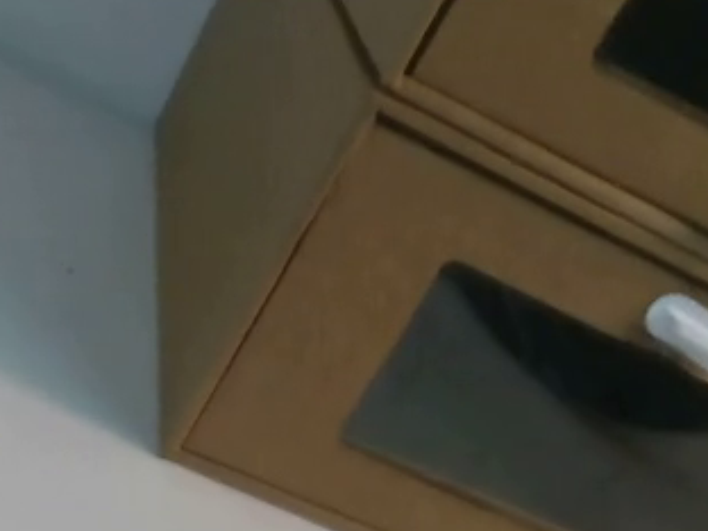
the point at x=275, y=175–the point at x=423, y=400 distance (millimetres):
98
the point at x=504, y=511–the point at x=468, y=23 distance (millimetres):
177
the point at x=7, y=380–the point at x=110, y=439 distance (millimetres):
41
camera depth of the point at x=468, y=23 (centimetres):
42.6
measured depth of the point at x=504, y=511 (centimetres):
49.7
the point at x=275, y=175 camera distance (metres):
0.501
